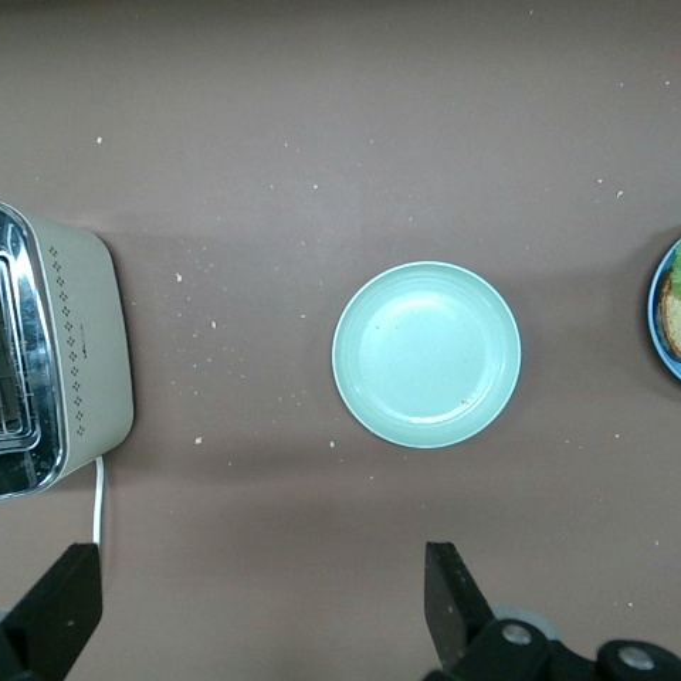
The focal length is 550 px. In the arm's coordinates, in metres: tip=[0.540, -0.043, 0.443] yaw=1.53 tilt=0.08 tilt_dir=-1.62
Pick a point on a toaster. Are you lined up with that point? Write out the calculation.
Toaster: at (26, 284)
Where the gripper would land: (322, 367)
Offset right in the picture ≈ -0.230 m
Offset up in the picture ≈ 0.091 m
Picture right, in the arm's axes = (cos(yaw), sin(yaw)) = (cos(1.53), sin(1.53)) = (0.041, 0.999)
Picture up, in the arm's axes = (-sin(yaw), cos(yaw)) = (-0.999, 0.041)
Move = offset right · picture right + offset up · picture up = -0.230 · (0.041, 0.999) + 0.091 · (-0.999, 0.041) = (-0.100, -0.226) m
New position = tip + move = (0.540, -0.043) + (-0.100, -0.226) = (0.440, -0.269) m
Distance to move = √((-0.100)² + (-0.226)²) = 0.247 m
Lined up (within 0.02 m)? 0.247 ≥ 0.02, so no
